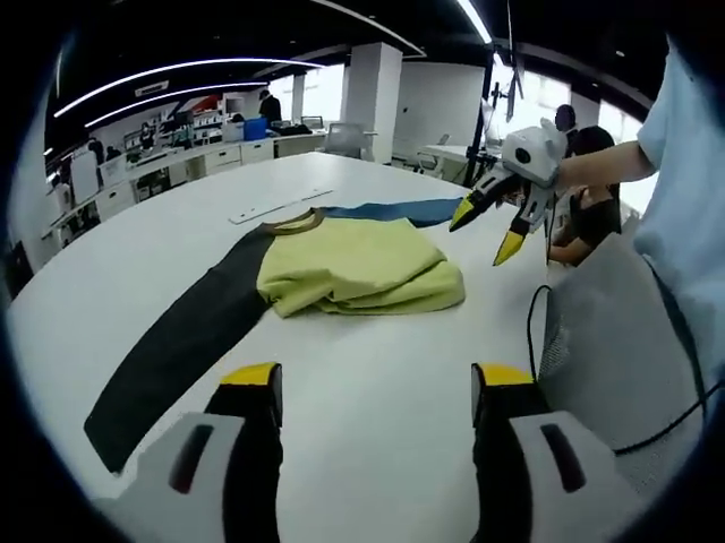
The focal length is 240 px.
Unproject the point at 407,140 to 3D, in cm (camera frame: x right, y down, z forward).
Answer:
(74.5, -277.6, 476.4)

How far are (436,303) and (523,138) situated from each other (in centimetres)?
23.5

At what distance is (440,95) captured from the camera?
3965mm

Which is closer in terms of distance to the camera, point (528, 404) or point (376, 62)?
point (528, 404)

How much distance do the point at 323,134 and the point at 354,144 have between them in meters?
0.431

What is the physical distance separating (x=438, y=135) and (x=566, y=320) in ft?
16.871

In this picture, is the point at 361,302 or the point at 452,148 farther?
the point at 452,148

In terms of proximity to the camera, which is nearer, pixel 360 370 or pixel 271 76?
pixel 360 370

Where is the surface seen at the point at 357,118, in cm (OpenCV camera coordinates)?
(-31.0, -280.7, 392.0)

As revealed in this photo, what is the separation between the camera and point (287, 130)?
7.808 ft

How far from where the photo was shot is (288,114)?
17.948 feet

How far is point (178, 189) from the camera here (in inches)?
25.72

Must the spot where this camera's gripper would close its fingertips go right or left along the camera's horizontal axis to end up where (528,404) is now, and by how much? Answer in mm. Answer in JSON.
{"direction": "right", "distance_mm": 61}

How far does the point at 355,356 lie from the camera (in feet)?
0.741

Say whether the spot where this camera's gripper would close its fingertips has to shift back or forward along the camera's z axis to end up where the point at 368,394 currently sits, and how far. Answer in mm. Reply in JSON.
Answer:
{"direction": "forward", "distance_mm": 69}

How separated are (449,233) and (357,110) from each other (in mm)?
4458

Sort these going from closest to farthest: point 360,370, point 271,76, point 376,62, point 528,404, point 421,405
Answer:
point 528,404 → point 421,405 → point 360,370 → point 376,62 → point 271,76

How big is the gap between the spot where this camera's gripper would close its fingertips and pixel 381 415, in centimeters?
9.4

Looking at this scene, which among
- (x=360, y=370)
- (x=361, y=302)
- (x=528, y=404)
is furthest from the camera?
(x=361, y=302)

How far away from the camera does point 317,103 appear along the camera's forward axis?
490.0 cm

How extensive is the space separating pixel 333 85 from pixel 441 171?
4.287m

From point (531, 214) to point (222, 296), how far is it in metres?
0.407

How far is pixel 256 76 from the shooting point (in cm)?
465.9

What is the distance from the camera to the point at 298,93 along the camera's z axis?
5100 millimetres

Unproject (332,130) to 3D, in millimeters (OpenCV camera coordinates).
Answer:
(-529, -1734, 2687)

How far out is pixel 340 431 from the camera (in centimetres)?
16.0

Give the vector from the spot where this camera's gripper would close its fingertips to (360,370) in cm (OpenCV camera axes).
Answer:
(-1.0, 5.0, 8.9)
